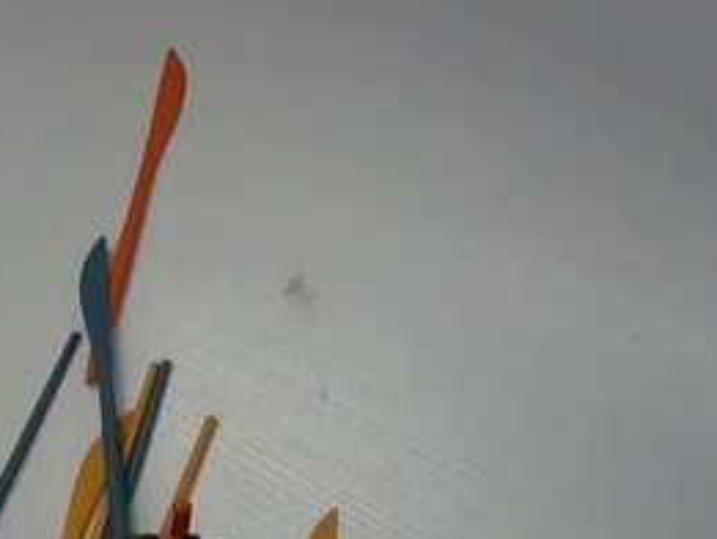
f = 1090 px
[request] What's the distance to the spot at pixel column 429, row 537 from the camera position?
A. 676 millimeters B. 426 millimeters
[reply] B.
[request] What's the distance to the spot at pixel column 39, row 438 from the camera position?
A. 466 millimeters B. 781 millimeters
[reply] A.
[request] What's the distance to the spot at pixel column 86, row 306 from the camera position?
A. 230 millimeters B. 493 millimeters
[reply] B.
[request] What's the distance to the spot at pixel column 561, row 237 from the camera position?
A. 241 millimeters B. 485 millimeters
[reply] B.
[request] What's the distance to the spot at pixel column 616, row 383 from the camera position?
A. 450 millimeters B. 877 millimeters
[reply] A.
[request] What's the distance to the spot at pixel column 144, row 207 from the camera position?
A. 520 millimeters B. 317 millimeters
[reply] A.
